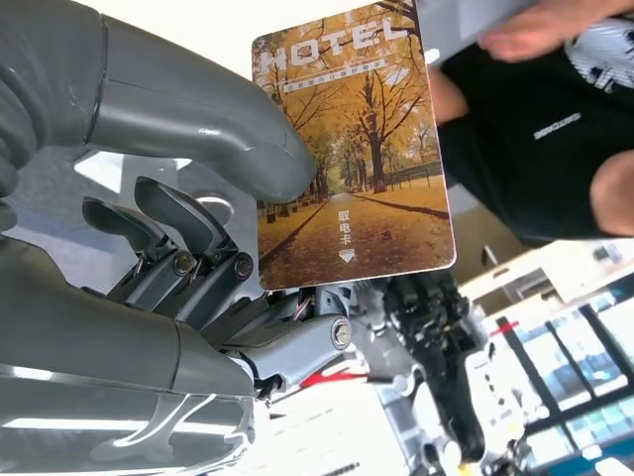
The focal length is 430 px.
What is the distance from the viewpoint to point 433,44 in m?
0.551

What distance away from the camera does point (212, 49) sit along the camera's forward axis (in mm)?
437

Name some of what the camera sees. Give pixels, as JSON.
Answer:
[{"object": "room key", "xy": [353, 149]}]

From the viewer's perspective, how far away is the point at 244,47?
448 mm

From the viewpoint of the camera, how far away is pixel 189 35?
415 millimetres

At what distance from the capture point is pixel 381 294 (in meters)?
1.931
